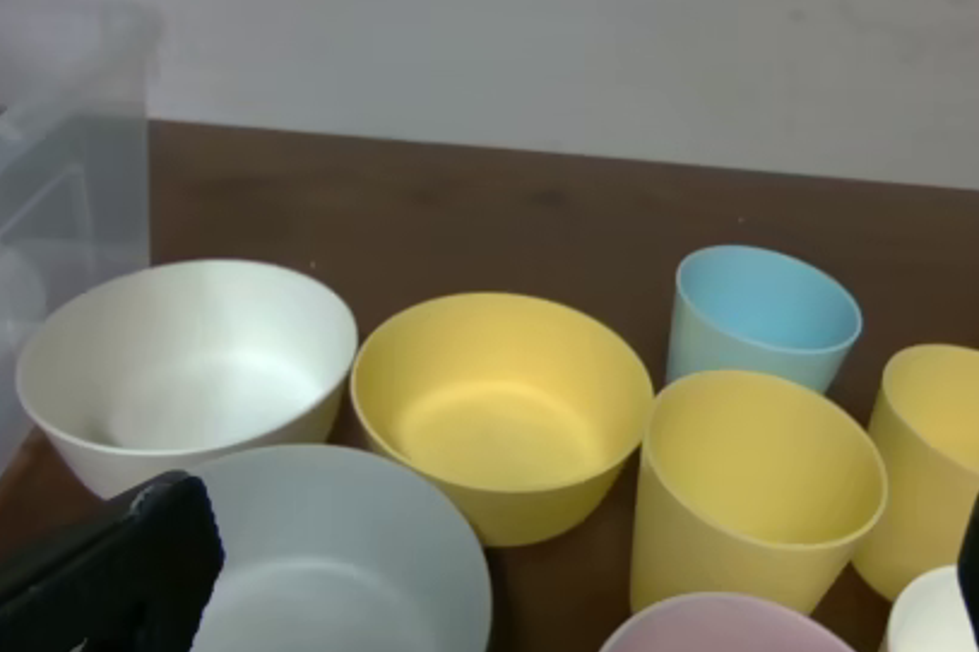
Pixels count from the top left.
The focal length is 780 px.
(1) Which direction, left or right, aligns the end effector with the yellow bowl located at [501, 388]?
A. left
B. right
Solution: A
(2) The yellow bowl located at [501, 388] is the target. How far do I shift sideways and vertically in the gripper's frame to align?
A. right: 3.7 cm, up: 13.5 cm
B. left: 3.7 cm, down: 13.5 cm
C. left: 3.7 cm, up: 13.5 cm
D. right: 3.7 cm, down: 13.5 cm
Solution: B
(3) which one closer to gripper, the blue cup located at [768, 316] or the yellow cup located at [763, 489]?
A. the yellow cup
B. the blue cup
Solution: A
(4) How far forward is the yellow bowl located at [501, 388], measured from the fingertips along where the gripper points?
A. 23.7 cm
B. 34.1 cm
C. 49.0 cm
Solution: A
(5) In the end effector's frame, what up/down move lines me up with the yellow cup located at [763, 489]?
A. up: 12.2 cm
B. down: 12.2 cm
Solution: B
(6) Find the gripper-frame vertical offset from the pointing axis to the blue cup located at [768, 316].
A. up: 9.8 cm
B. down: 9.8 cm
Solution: B
